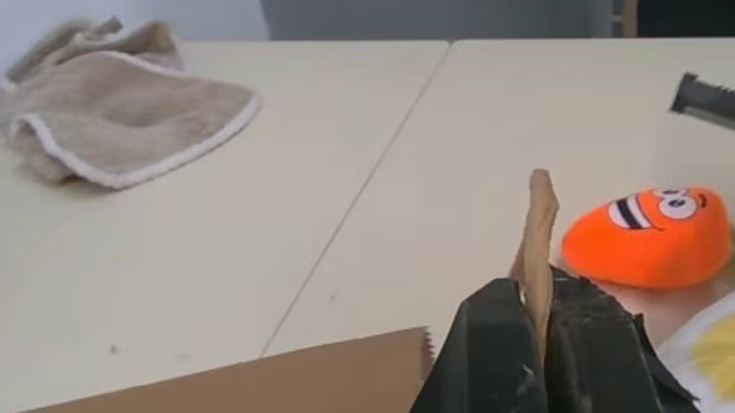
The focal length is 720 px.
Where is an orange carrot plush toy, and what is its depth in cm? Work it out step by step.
Pixel: (646, 235)
Edge pixels: (648, 190), (648, 290)
Apparent span = 290 − 190 = 100 px
Real span ≈ 5.8 cm
Distance from the camera = focal length × real span / apparent span = 720 × 5.8 / 100 = 41.8 cm
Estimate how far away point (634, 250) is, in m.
0.39
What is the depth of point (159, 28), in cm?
71.9
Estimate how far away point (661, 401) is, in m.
0.07
